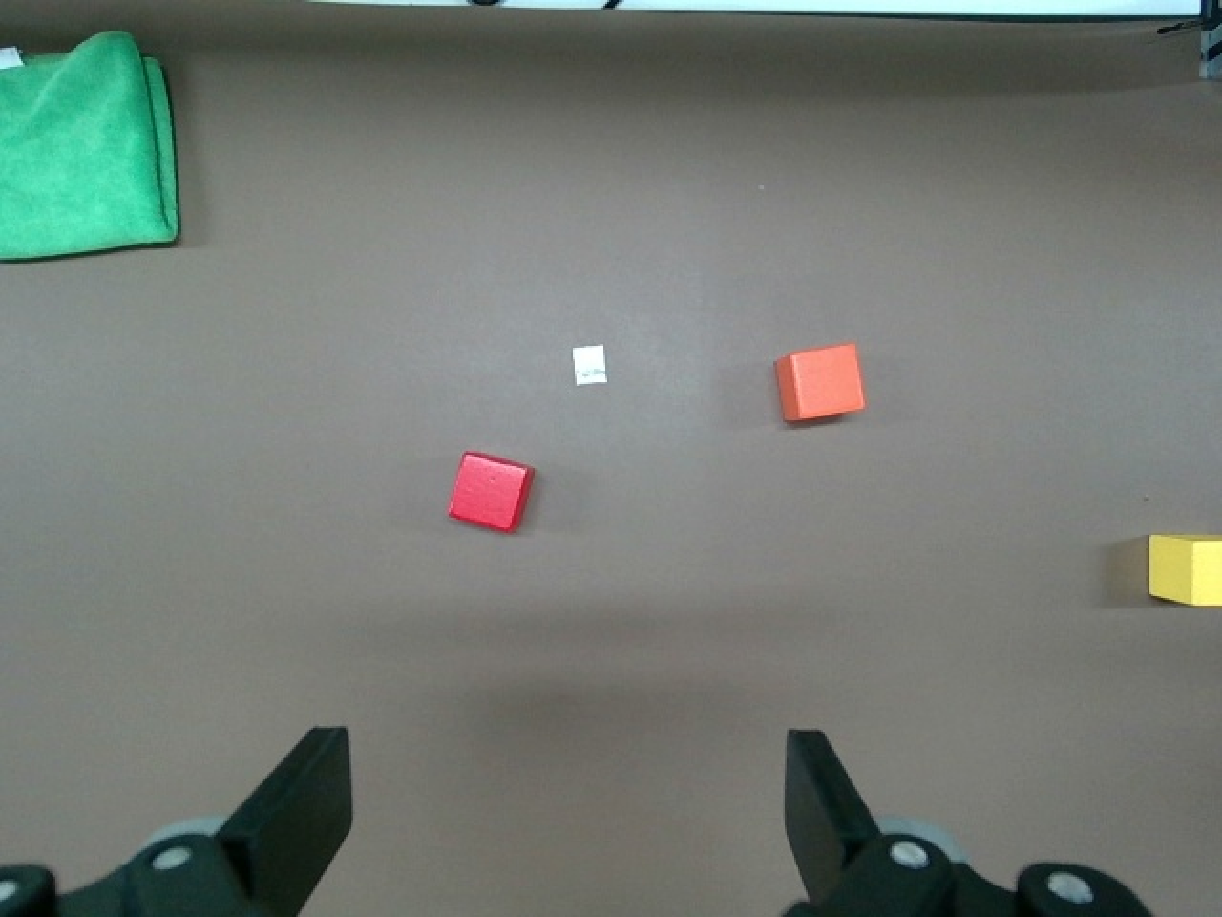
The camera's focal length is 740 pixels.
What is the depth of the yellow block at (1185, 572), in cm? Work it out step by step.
Actual size ≈ 5.2 cm
Endpoints: (1185, 535), (1185, 602)
Apparent size = 602 − 535 = 67 px
Distance = focal length × actual size ÷ apparent size = 740 × 5.2 ÷ 67 = 57.4 cm
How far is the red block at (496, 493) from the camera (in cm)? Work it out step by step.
Actual size ≈ 5.4 cm
Endpoints: (454, 482), (526, 501)
Apparent size = √((526 − 454)² + (501 − 482)²) = 74 px
Distance = focal length × actual size ÷ apparent size = 740 × 5.4 ÷ 74 = 54.0 cm
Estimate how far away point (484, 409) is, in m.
0.586
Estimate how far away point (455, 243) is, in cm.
58.3
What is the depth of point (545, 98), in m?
0.582
